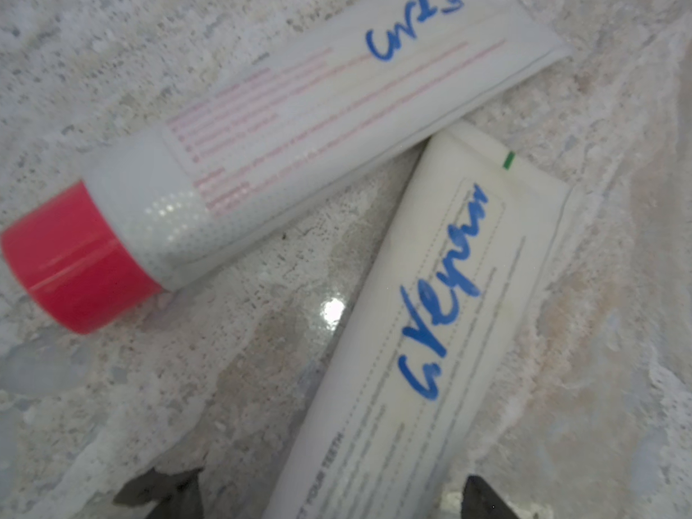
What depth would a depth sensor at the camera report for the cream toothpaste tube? 3.8 inches
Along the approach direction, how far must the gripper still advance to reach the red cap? 0.3 inches
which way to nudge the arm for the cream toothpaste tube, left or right right
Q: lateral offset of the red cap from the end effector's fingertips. 2.1 inches to the left
